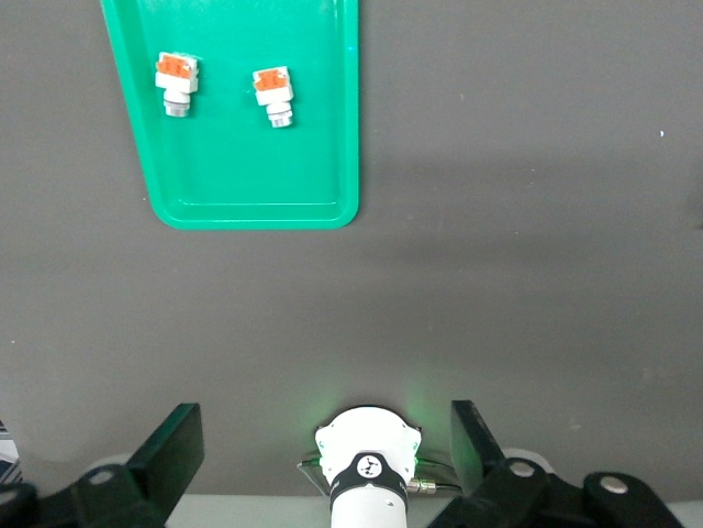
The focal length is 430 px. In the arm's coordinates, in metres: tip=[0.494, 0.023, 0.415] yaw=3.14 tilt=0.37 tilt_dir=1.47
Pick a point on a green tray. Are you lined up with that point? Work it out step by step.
Green tray: pixel (330, 132)
Spot straight below the gripper: (357, 175)
Offset right in the image ≈ -0.033 m
Offset up in the image ≈ 0.048 m
Image right, in the arm's axes = (cos(yaw), sin(yaw)) = (cos(3.14), sin(3.14)) = (-1.000, 0.002)
Image up, in the arm's axes = (-sin(yaw), cos(yaw)) = (-0.002, -1.000)
Move = offset right × image right + offset up × image up = -0.033 × (-1.000, 0.002) + 0.048 × (-0.002, -1.000) = (0.033, -0.048) m
Target = tip + move = (0.494, 0.023) + (0.033, -0.048) = (0.527, -0.025) m
Distance to move = √(0.033² + (-0.048)²) = 0.058 m
Lined up (within 0.02 m)? 0.058 ≥ 0.02, so no
